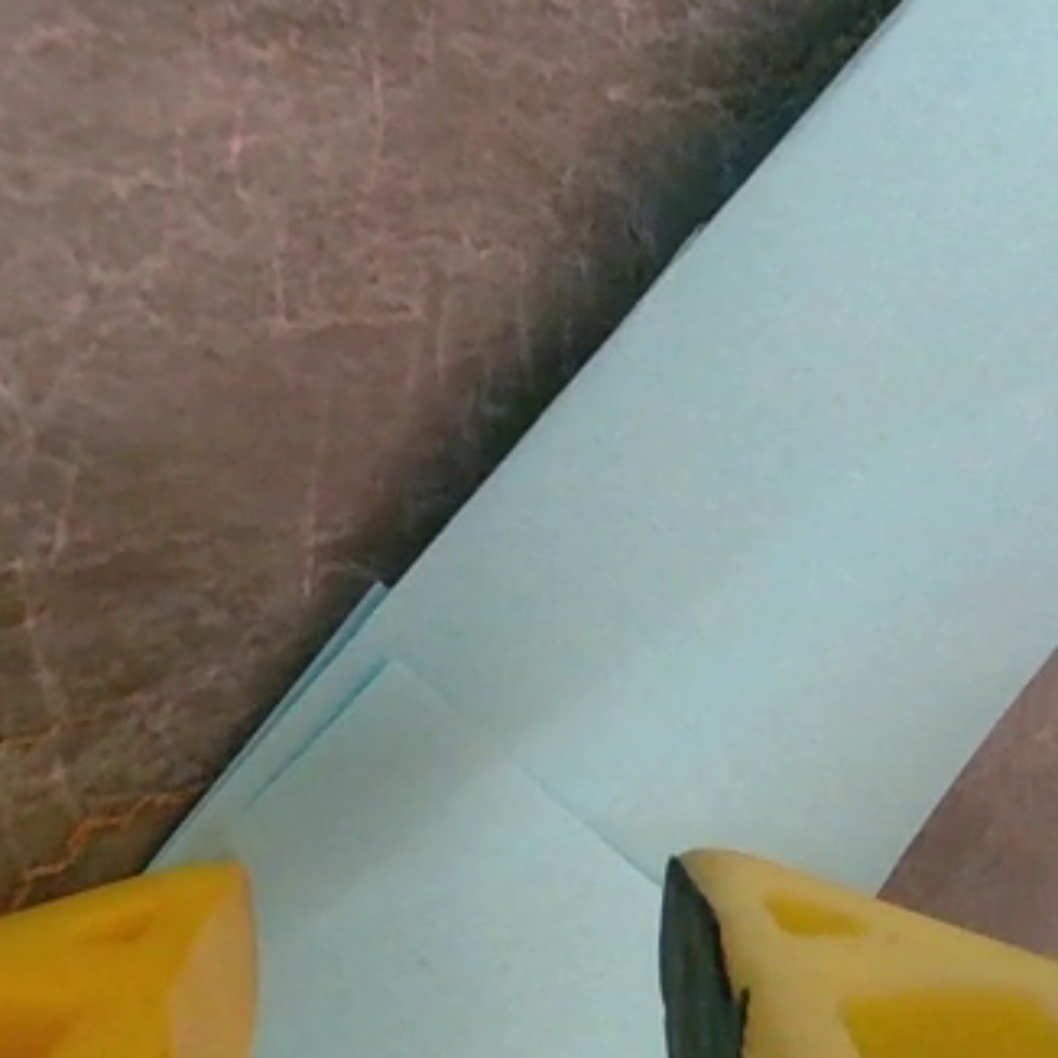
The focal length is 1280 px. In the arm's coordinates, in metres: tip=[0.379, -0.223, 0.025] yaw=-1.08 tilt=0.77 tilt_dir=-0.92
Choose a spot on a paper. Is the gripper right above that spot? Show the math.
Paper: at (459, 1043)
Going straight down, the gripper lands at: (357, 865)
Error right in the image ~ 0.010 m
Error up in the image ~ -0.024 m
Image right, in the arm's axes = (cos(yaw), sin(yaw)) = (cos(-1.08), sin(-1.08)) = (0.471, -0.882)
Image up, in the arm's axes = (-sin(yaw), cos(yaw)) = (0.882, 0.471)
Move = error right * image right + error up * image up = 0.010 * (0.471, -0.882) + (-0.024) * (0.882, 0.471) = (-0.016, -0.020) m
Target = tip + move = (0.379, -0.223) + (-0.016, -0.020) = (0.363, -0.243) m
Distance to move = sqrt((-0.016)**2 + (-0.020)**2) = 0.026 m
Lined up (within 0.02 m)? 0.026 >= 0.02, so no
